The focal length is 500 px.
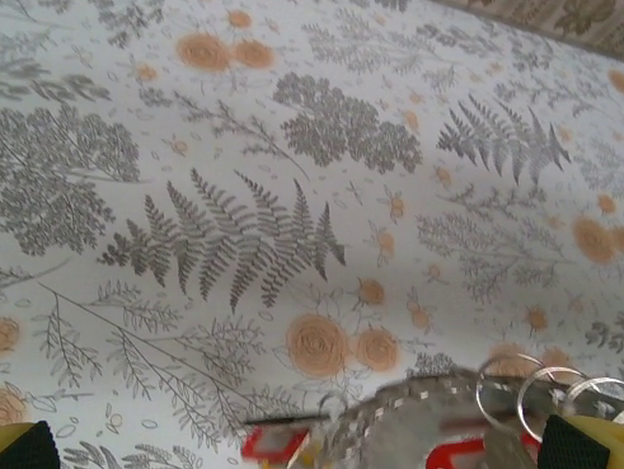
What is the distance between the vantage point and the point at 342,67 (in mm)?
434

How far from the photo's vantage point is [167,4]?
394 mm

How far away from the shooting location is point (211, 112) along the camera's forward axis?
358 millimetres

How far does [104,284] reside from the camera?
271mm

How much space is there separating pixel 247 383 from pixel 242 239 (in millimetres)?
92

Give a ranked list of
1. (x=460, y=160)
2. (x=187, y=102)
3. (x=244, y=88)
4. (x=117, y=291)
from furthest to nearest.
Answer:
(x=460, y=160)
(x=244, y=88)
(x=187, y=102)
(x=117, y=291)

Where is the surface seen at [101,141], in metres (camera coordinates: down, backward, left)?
(-0.059, -0.313, 0.135)

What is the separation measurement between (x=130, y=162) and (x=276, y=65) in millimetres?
155

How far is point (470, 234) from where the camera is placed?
395 millimetres

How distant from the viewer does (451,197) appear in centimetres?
40.7

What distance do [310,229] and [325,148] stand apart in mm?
75

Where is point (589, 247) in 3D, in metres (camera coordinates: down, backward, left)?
(0.011, -0.440, -0.241)

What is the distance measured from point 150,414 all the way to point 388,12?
1.413 ft

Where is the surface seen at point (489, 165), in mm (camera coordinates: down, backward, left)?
(-59, -443, -155)

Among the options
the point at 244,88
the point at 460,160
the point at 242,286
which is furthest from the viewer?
the point at 460,160

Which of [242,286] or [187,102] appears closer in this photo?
[242,286]

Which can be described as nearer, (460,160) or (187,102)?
(187,102)

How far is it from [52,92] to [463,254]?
1.018 feet

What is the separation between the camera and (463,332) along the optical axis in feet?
1.14

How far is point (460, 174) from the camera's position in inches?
16.67

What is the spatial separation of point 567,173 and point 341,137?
0.774ft

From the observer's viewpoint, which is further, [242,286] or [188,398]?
[242,286]

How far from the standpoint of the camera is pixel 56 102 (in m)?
0.32
